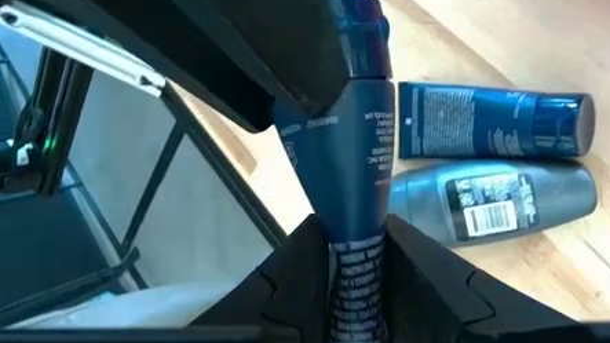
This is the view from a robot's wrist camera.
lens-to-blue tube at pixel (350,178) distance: 3.5 in
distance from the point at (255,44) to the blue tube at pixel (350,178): 1.2 in
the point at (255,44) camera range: 2.9 in
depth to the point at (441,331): 2.6 in
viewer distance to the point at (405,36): 10.3 in
